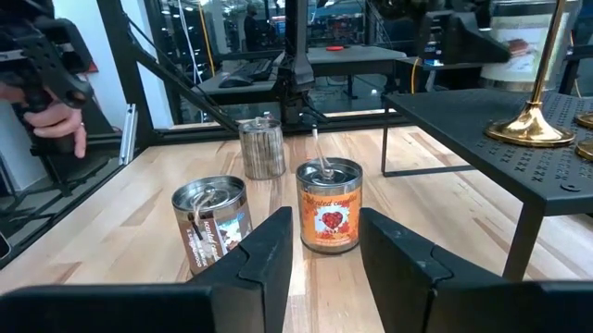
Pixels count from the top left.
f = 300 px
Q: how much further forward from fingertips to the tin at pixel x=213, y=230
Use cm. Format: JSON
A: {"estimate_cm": 15.4}
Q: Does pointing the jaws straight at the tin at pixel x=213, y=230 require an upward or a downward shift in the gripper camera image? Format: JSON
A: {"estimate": "down"}
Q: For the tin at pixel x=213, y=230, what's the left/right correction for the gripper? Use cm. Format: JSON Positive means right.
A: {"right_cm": -9.2}
